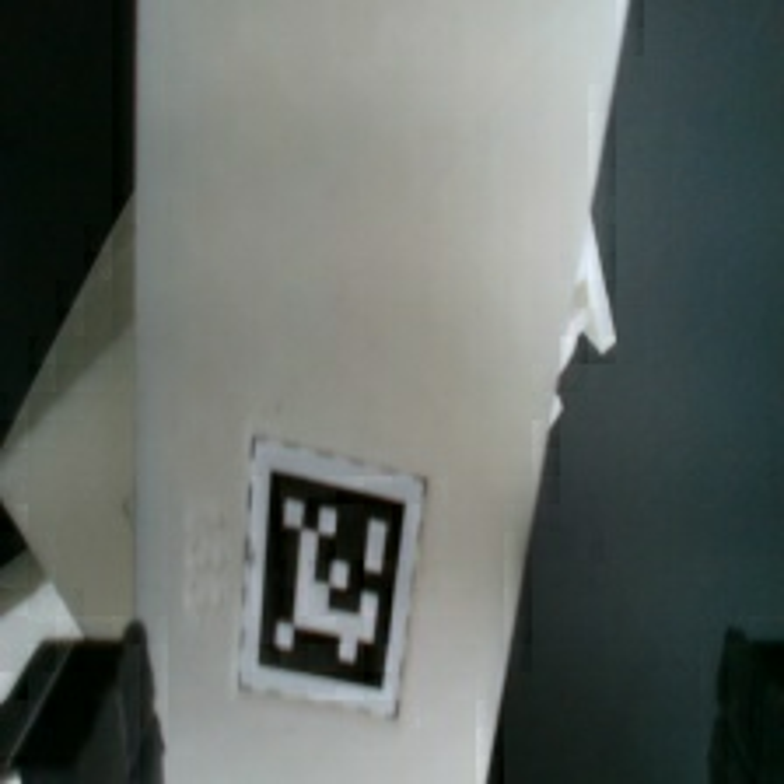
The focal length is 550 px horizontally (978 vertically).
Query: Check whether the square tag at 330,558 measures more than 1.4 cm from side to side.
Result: Yes.
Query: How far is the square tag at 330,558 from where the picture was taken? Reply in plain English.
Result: From the viewpoint of this photo, the square tag at 330,558 is 86 mm away.
